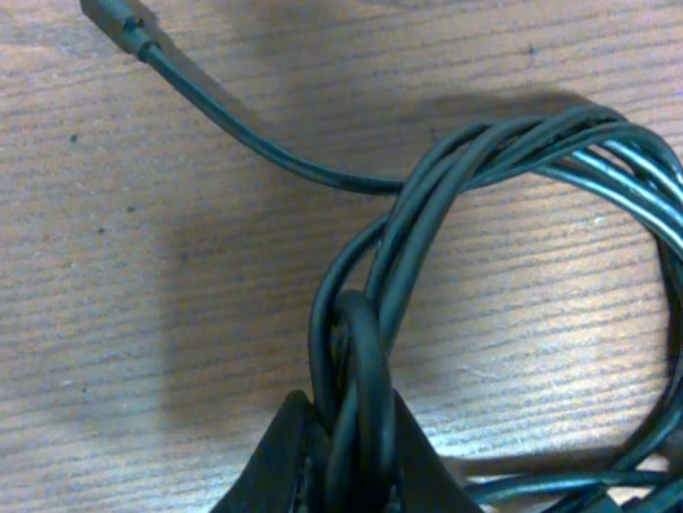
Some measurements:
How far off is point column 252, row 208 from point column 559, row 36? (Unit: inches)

4.0 in

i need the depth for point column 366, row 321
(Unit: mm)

84 mm

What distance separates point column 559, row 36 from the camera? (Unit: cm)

13.4 cm

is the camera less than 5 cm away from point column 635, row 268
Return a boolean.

False

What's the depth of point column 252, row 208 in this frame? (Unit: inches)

4.9 in

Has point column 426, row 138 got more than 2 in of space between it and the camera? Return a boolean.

True

